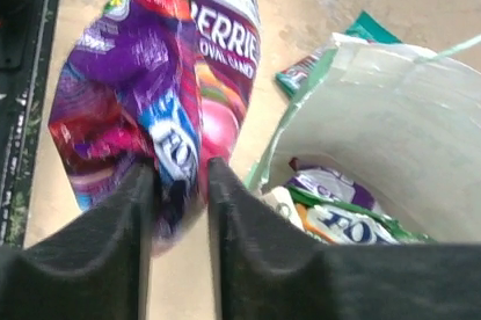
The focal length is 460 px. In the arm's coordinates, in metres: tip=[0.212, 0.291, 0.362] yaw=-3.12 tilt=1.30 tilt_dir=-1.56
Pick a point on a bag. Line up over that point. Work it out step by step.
Bag: pixel (446, 145)
Where the gripper would land: (181, 165)
Gap right in the picture: about 0.227 m
Gap up in the picture: about 0.081 m
Picture right, in the arm's axes = (cos(yaw), sin(yaw)) = (cos(-3.12), sin(-3.12)) = (-1.000, -0.022)
Picture up, in the arm's axes = (-sin(yaw), cos(yaw)) = (0.022, -1.000)
Move = gap right * picture right + gap up * picture up = 0.227 * (-1.000, -0.022) + 0.081 * (0.022, -1.000) = (-0.225, -0.086) m
Target = tip + move = (0.212, 0.291) + (-0.225, -0.086) = (-0.013, 0.205) m
Distance to move = sqrt((-0.225)^2 + (-0.086)^2) = 0.241 m
Lined up already (within 0.02 m)? 0.241 >= 0.02, so no
